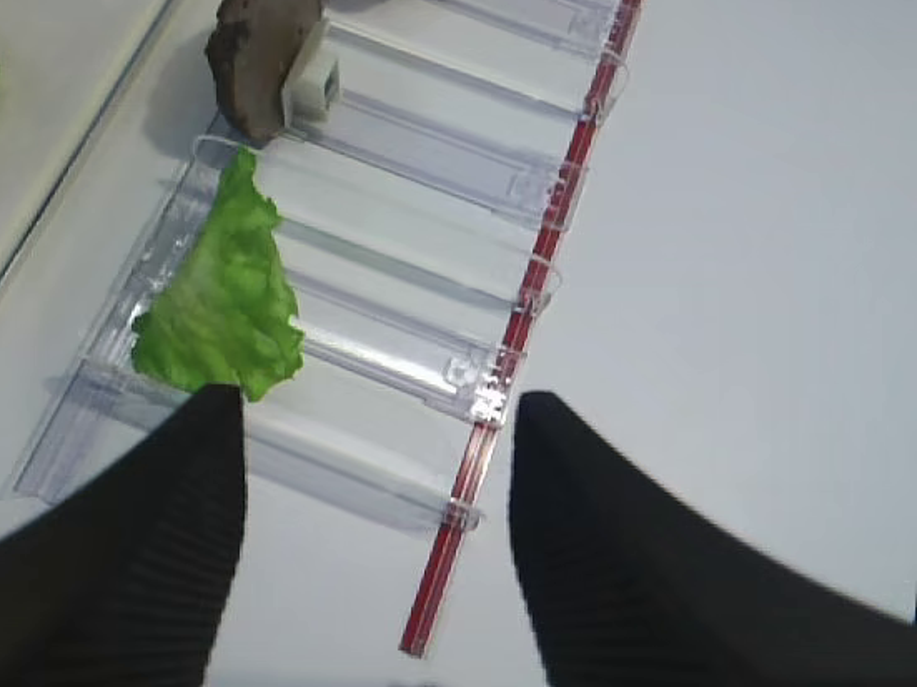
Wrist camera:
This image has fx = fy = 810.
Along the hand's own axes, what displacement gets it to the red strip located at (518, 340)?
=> Right 6.4 cm, then down 11.0 cm, then forward 24.4 cm
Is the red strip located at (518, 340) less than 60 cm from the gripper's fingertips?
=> Yes
